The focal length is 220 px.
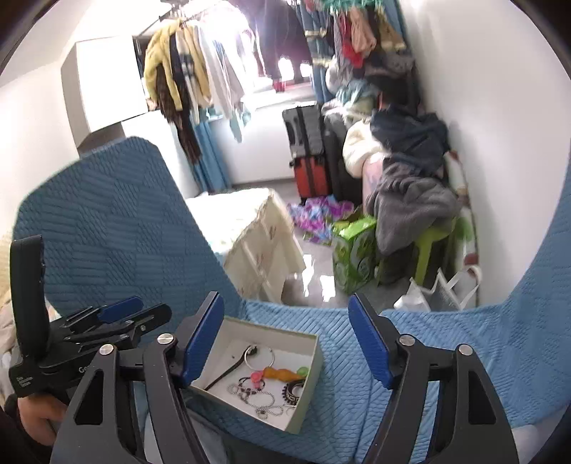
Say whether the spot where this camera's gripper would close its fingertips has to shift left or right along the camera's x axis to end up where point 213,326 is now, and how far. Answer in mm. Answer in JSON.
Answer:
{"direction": "left", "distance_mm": 37}

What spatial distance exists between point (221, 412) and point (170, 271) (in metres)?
0.320

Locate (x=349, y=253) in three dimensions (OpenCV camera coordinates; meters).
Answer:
(0.276, 0.062, 0.886)

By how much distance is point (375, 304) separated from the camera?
952 mm

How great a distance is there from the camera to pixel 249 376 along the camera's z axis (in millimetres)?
412

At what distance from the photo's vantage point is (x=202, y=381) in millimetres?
395

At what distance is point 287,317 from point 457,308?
55.7 cm

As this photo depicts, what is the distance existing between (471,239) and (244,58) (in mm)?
2329

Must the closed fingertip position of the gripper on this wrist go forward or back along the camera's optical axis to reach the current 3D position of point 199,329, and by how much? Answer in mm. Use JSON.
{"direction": "back", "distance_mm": 41}

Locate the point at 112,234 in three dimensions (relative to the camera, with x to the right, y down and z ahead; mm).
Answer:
(-287, -7, 285)

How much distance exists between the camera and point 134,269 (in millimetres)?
318

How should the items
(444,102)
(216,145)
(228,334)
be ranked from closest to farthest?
(228,334) → (444,102) → (216,145)

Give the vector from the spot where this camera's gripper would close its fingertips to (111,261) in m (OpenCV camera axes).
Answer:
(-0.287, 0.001, 0.150)

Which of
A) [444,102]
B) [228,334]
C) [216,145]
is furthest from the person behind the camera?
[216,145]

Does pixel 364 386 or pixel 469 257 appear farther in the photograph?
pixel 469 257

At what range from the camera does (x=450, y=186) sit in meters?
0.725

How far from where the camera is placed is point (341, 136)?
1.342 metres

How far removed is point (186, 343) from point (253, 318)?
504 millimetres

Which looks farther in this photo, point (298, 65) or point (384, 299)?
point (298, 65)

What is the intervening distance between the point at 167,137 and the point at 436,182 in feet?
8.344

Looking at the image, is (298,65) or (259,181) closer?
(298,65)

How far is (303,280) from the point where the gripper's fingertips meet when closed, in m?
1.101

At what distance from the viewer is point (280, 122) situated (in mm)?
2039

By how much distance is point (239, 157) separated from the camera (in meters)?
2.433

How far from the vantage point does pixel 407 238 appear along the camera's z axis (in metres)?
0.665

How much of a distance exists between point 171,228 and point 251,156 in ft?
7.186

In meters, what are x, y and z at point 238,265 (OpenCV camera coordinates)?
(-0.139, 0.082, 0.656)
